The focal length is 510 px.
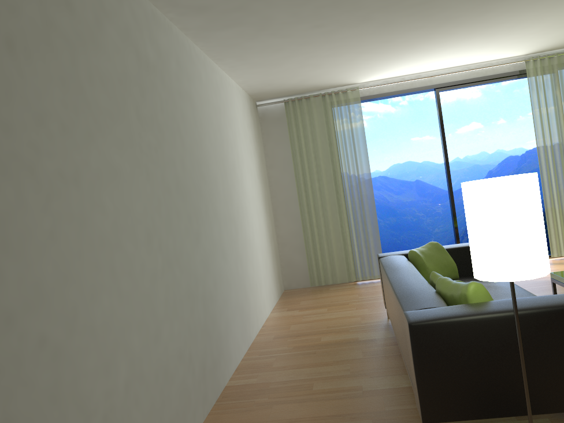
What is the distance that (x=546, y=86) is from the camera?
257 inches

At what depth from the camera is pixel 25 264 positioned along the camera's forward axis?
1667 mm

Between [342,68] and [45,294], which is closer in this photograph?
[45,294]

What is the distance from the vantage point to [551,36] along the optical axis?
5.72m

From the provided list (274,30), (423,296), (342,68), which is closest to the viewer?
(423,296)

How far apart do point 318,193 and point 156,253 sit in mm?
4348

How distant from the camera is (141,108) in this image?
2850 millimetres

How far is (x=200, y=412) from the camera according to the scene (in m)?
3.12

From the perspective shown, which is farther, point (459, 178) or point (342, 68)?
point (459, 178)

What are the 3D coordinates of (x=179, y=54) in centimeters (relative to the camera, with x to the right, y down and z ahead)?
(-75, -114, 371)

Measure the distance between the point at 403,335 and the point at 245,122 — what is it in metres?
3.74

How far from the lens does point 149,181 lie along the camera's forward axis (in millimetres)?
2812

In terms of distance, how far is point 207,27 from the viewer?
385 cm

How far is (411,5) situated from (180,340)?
3044 millimetres

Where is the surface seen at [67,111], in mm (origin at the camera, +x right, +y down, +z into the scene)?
(-864, -404, 2058)

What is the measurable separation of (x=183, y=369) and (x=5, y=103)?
5.92 feet

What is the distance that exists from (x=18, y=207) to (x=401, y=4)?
10.8 ft

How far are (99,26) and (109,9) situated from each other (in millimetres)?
198

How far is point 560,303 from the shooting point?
2.33m

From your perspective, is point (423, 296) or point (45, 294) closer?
point (45, 294)

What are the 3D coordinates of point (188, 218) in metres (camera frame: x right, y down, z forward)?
(-0.62, 0.05, 3.39)

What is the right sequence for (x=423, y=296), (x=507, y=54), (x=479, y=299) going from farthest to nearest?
1. (x=507, y=54)
2. (x=423, y=296)
3. (x=479, y=299)

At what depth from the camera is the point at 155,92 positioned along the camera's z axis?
122 inches
